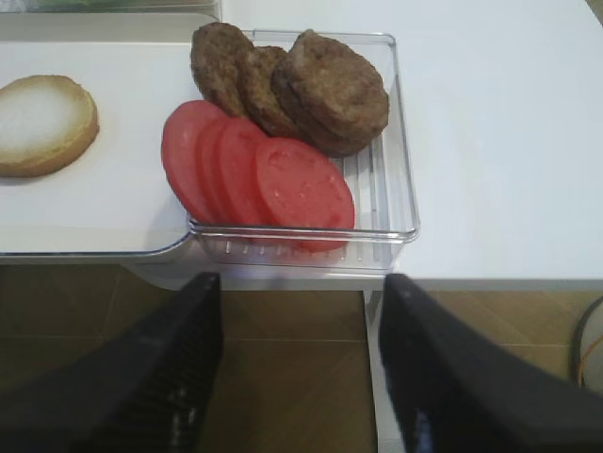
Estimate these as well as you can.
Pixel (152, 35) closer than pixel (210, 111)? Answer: No.
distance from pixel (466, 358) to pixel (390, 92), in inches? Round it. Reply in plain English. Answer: Pixel (466, 358) and pixel (390, 92) sit about 12 inches from each other.
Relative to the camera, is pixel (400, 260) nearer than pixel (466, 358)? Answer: No.
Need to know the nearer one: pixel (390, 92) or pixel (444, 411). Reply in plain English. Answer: In this photo, of pixel (390, 92) and pixel (444, 411), the one closer to the camera is pixel (444, 411).
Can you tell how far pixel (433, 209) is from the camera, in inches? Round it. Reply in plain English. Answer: The z-distance from the camera to pixel (433, 209) is 13 inches.
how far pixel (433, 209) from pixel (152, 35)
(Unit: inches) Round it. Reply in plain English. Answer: As the crow flies, pixel (433, 209) to pixel (152, 35) is 12 inches.
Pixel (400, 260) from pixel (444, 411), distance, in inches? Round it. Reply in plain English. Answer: A straight line from pixel (400, 260) to pixel (444, 411) would be 9 inches long.
